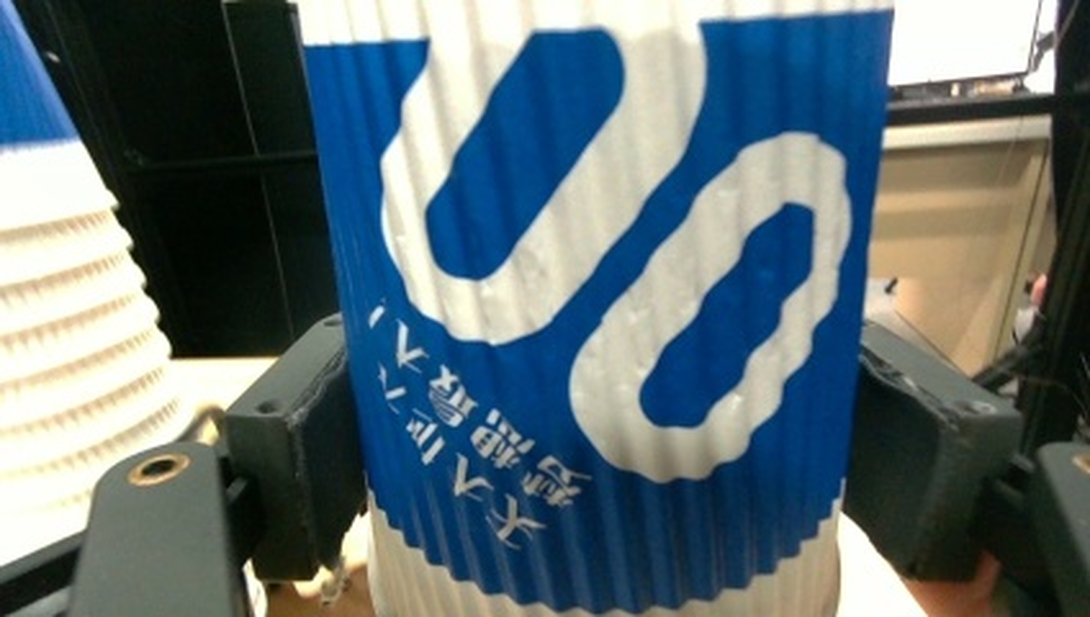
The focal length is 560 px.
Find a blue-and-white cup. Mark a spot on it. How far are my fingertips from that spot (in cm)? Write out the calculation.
Where the fingertips would meet: at (587, 340), depth ≈ 11.2 cm
Blue-and-white cup: at (605, 309), depth ≈ 5.1 cm
Forward = object depth − fingertip depth = 5.1 − 11.2 = -6.1 cm
Right of the fingertips ≈ -0.3 cm
Down from the fingertips ≈ -0.6 cm
Distance = √(forward² + right² + down²) = √((-6.1)² + (-0.3)² + (-0.6)²) = 6.1 cm
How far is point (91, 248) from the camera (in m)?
0.19
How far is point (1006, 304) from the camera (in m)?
1.49
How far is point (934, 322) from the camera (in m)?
1.79
